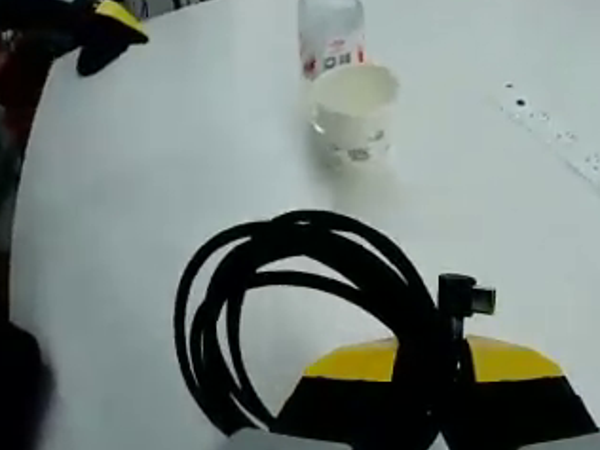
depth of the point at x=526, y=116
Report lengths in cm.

38.4 centimetres

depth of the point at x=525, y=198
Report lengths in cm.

32.0 centimetres

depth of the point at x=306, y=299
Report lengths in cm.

29.9 centimetres

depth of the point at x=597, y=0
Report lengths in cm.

59.2 centimetres

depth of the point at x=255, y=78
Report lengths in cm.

47.8 centimetres

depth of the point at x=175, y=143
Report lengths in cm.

42.3 centimetres

